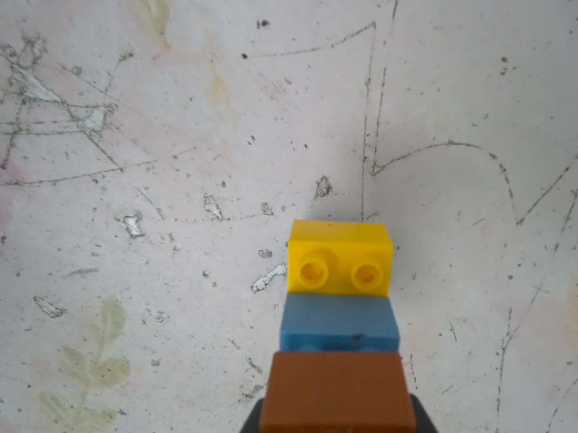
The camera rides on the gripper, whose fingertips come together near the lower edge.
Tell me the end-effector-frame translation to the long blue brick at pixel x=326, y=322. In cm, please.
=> Left 0.2 centimeters, up 1.9 centimeters and forward 1.4 centimeters.
